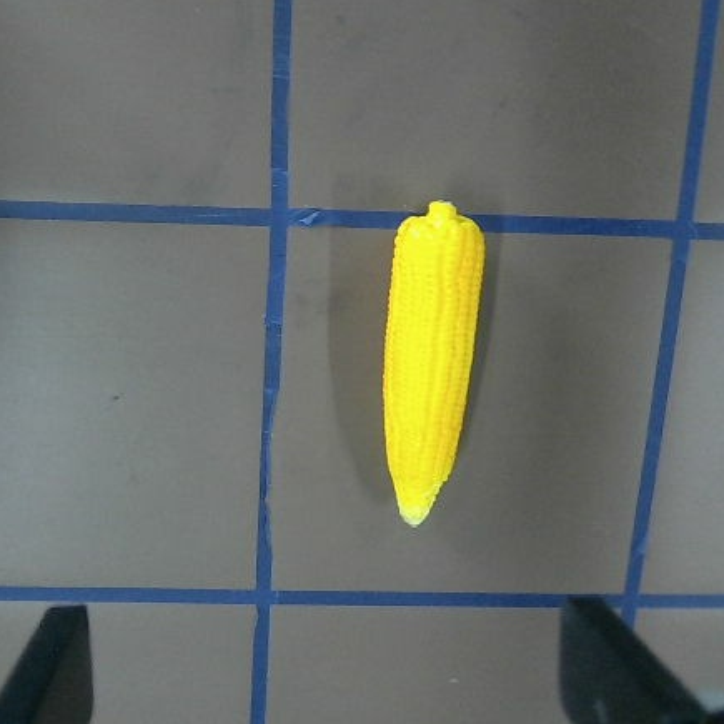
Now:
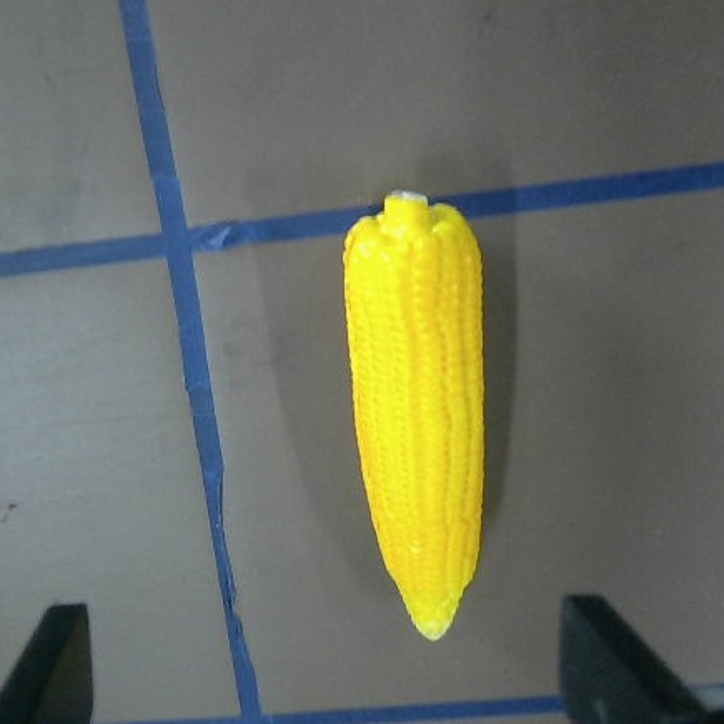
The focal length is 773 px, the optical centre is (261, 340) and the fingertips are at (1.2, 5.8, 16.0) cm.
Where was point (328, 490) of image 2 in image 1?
[350, 411]
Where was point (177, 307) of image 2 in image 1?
[270, 263]
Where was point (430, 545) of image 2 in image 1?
[428, 441]
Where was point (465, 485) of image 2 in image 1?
[456, 400]
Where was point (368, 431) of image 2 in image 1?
[398, 356]
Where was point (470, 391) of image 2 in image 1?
[468, 335]
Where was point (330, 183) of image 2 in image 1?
[388, 194]
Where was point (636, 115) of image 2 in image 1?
[583, 181]
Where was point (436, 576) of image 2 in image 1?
[428, 467]
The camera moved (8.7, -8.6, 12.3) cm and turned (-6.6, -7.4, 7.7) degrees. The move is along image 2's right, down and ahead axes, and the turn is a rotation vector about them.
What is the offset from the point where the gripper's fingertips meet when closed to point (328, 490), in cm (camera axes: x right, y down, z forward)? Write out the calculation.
Same point in image 1: (350, 411)
Lens distortion: small
Corrected for the turn = (350, 411) rotated by (6.6, 7.4, -7.7) degrees = (456, 303)
Disparity in y = 303 − 490 = -187 px
Pixels from centre = 303 − 340 = -37 px
Depth = (focal length × move down − pixels from centre × move ahead) / disparity = (773 × (-8.6) − (-37) × 12.3) / (-187) = (-6647.8 − (-455.1)) / (-187) = -6192.7 / (-187) = 33.1 cm
Right of the camera = (x − centre x) × depth / focal length = (328 − 261) × 33.1 / 773 = 2.9 cm
Down from the camera = (y − centre y) × depth / focal length = (490 − 340) × 33.1 / 773 = 6.4 cm
Offset = (right, down, depth) − fingertips = (2.9, 6.4, 33.1) − (1.2, 5.8, 16.0) = (1.7, 0.6, 17.1) cm
Is that point where the fingertips would close? no
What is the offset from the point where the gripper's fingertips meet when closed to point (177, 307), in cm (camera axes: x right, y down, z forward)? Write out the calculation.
Same point in image 1: (270, 263)
Lens distortion: small
Corrected for the turn = (270, 263) rotated by (6.6, 7.4, -7.7) degrees = (355, 163)
Disparity in x = 355 − 177 = 178 px
Pixels from centre = 355 − 261 = 94 px
Depth = (focal length × move right − pixels from centre × move ahead) / disparity = (773 × 8.7 − 94 × 12.3) / 178 = (6725.1 − 1156.2) / 178 = 5568.9 / 178 = 31.3 cm
Right of the camera = (x − centre x) × depth / focal length = (177 − 261) × 31.3 / 773 = -3.4 cm
Down from the camera = (y − centre y) × depth / focal length = (307 − 340) × 31.3 / 773 = -1.3 cm
Offset = (right, down, depth) − fingertips = (-3.4, -1.3, 31.3) − (1.2, 5.8, 16.0) = (-4.6, -7.1, 15.3) cm
Is that point where the fingertips would close? no
